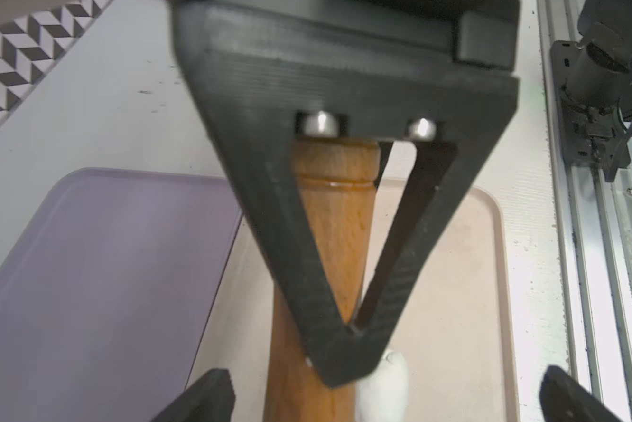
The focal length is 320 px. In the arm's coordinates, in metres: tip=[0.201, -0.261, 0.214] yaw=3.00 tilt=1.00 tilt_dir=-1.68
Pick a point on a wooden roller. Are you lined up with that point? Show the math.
Wooden roller: at (342, 245)
Going straight down, the gripper lands at: (350, 359)
Error right in the picture ≈ 0.000 m
Error up in the picture ≈ 0.023 m
Picture right, in the arm's axes = (cos(yaw), sin(yaw)) = (cos(3.00), sin(3.00)) = (-0.990, 0.141)
Picture up, in the arm's axes = (-sin(yaw), cos(yaw)) = (-0.141, -0.990)
Move = error right × picture right + error up × picture up = 0.000 × (-0.990, 0.141) + 0.023 × (-0.141, -0.990) = (-0.003, -0.023) m
New position = tip + move = (0.201, -0.261) + (-0.003, -0.023) = (0.198, -0.284) m
Length of the move = √((-0.003)² + (-0.023)²) = 0.023 m
Lined up (within 0.02 m)? 0.023 ≥ 0.02, so no
